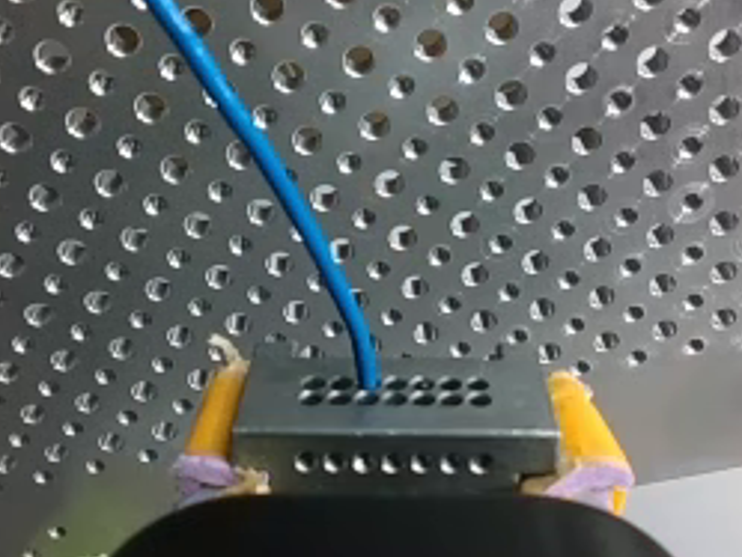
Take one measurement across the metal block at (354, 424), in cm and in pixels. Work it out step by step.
Real size ~ 4.0 cm
Opposite edges: (240, 422), (555, 429)
Size in pixels = sqrt((555 - 240)**2 + (429 - 422)**2) = 315 px
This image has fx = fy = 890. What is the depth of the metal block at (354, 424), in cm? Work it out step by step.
Distance from the camera = focal length * real size / size in pixels = 890 * 4.0 / 315 = 11.3 cm
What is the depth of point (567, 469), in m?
0.12
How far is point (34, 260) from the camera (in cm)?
27.9
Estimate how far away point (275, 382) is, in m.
0.12
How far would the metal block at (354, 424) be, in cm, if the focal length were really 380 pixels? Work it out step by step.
Distance from the camera = focal length * real size / size in pixels = 380 * 4.0 / 315 = 4.8 cm
